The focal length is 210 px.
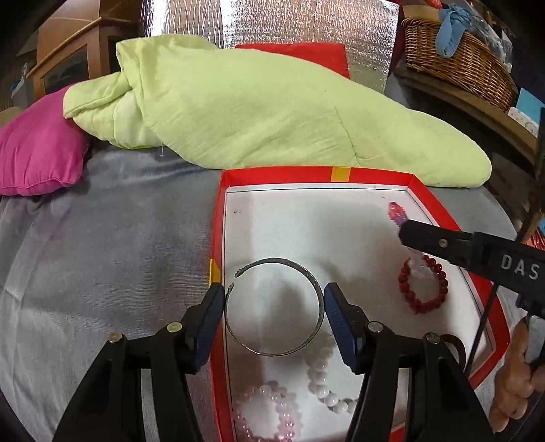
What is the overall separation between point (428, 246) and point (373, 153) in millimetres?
209

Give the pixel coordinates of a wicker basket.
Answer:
[460,58]

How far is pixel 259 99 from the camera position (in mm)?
214

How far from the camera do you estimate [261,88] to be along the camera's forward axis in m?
0.209

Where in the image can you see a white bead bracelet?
(320, 381)

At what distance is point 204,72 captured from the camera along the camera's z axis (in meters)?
0.191

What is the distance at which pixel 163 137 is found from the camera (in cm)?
21.2

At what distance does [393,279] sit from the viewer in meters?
0.164

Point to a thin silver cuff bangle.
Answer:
(273, 352)

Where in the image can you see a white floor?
[346, 226]

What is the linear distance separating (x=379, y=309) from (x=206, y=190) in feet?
0.747

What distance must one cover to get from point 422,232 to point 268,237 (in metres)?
0.131

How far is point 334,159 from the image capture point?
26.7cm

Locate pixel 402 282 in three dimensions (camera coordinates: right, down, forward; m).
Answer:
(0.114, 0.043, 0.155)

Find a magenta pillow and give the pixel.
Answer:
(37,153)

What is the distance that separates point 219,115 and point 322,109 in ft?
0.427

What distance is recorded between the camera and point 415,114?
11.52 inches

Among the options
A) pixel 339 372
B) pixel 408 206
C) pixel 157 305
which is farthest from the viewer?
pixel 408 206

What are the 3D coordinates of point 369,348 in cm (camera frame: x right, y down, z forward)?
(4.0, 4.7, 6.9)

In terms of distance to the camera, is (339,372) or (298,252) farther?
(298,252)

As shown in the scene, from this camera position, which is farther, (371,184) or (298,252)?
(371,184)

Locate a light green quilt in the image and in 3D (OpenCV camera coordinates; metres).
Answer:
(255,112), at (-0.020, -0.147, 0.224)

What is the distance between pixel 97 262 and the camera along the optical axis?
165 millimetres
